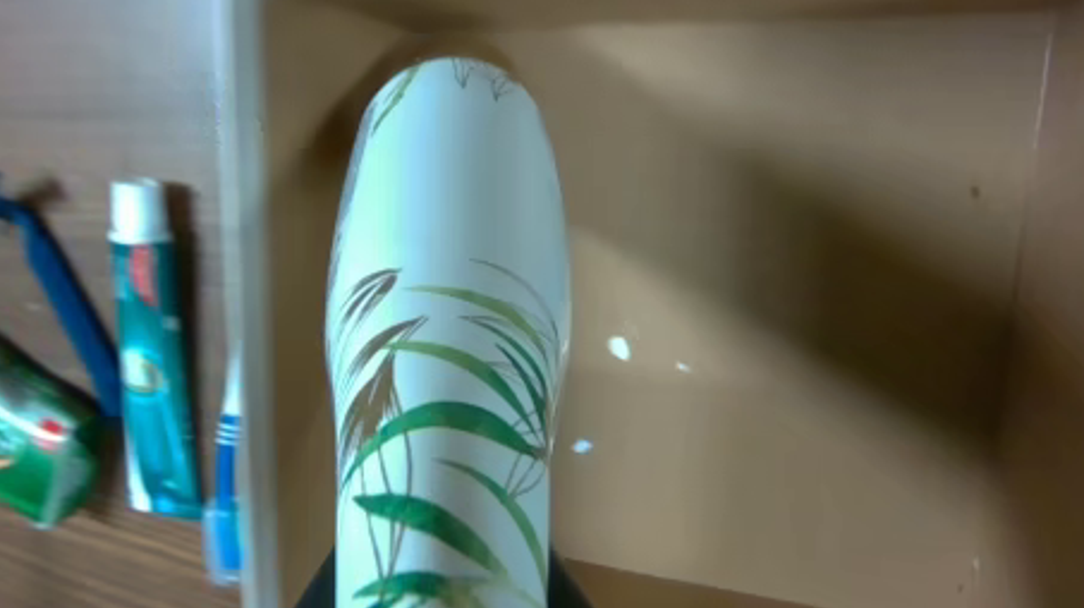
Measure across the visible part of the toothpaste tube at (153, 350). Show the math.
Physical size ≈ 2.5 cm
Opposite edges: (121, 354), (182, 347)
Apparent size = √((182 - 121)² + (354 - 347)²) = 61 px
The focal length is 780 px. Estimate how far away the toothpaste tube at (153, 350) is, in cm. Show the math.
Distance from the camera = focal length × physical size / apparent size = 780 × 2.5 / 61 = 32.0 cm
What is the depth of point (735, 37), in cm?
22.7
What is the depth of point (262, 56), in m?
0.181
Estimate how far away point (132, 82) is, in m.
0.313
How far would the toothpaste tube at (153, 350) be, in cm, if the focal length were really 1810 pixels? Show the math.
Distance from the camera = focal length × physical size / apparent size = 1810 × 2.5 / 61 = 74.2 cm
